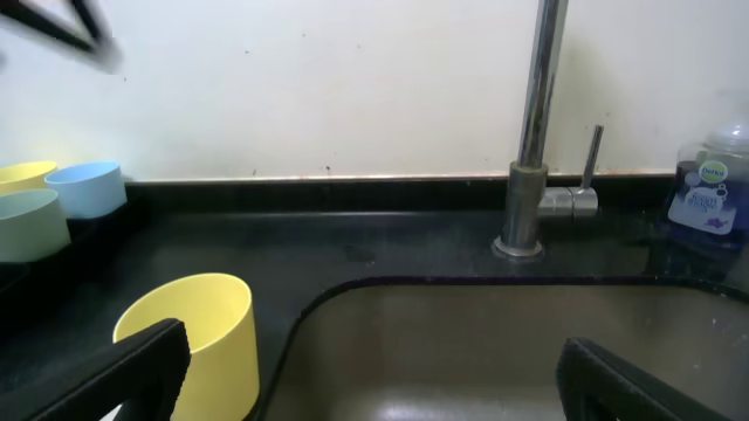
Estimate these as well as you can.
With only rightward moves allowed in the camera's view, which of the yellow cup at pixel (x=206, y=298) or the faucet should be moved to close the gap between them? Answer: the yellow cup
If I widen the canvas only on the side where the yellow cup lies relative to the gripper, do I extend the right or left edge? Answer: left
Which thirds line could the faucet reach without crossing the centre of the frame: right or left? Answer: right
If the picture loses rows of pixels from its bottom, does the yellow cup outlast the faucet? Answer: no
